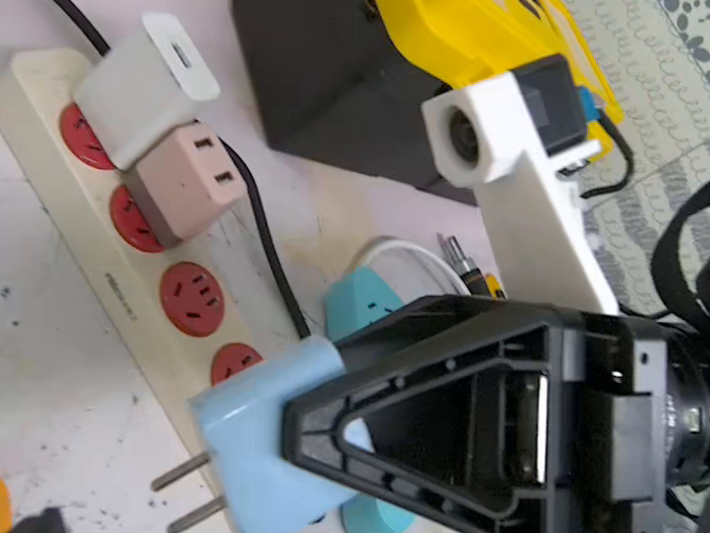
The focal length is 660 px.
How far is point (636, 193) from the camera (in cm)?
76.3
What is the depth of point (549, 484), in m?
0.185
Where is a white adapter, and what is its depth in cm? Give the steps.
Pixel: (144, 91)
Edges: (91, 127), (194, 47)
Span in the image = sqrt((194 - 91)^2 + (127 - 47)^2) = 130 px
Actual span ≈ 6.4 cm
Depth = focal length * actual span / span in the image = 660 * 6.4 / 130 = 32.5 cm
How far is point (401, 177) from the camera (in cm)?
59.6
